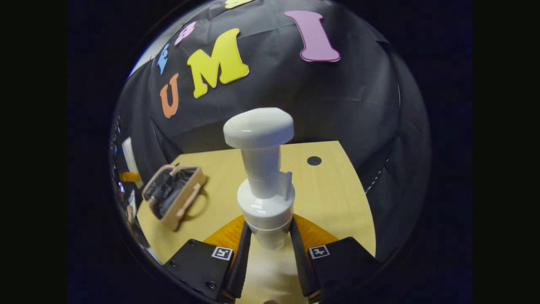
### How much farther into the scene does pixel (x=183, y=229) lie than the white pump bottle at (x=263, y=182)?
About 27.5 centimetres

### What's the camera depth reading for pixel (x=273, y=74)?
About 46.8 centimetres

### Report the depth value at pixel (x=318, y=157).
About 53.6 centimetres

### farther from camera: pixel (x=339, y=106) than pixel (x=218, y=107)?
No

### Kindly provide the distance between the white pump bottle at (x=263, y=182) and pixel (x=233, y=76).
About 63.6 centimetres

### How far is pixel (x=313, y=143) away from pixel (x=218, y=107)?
About 51.2 centimetres

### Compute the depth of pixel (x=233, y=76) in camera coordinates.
About 49.1 centimetres

